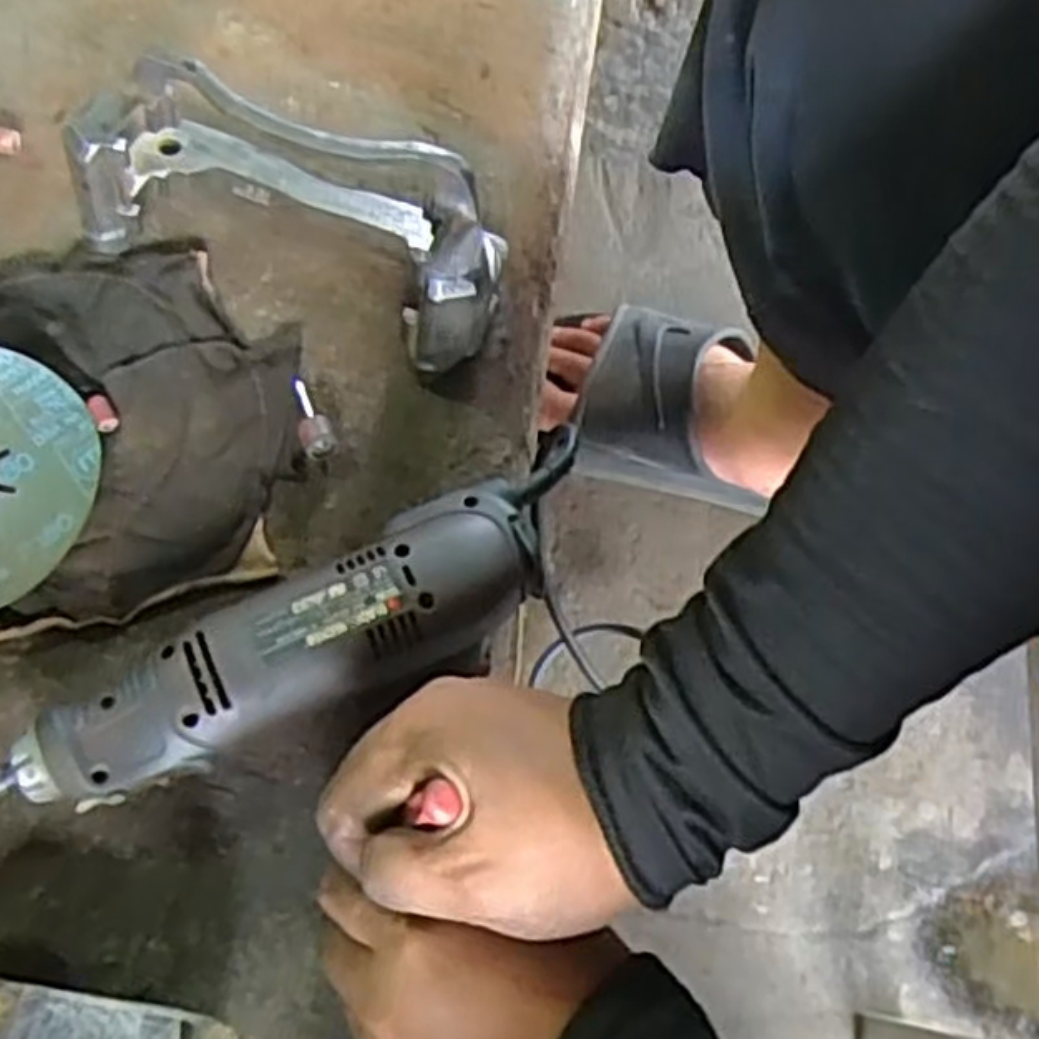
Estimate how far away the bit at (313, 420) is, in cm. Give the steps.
Opposite edges: (296, 377), (323, 458)
Real size: about 3.6 cm
Apparent size = sqrt((323 - 296)^2 + (458 - 377)^2) = 85 px
Focal length: about 1110 px
Distance from the camera = focal length * real size / apparent size = 1110 * 3.6 / 85 = 47.0 cm
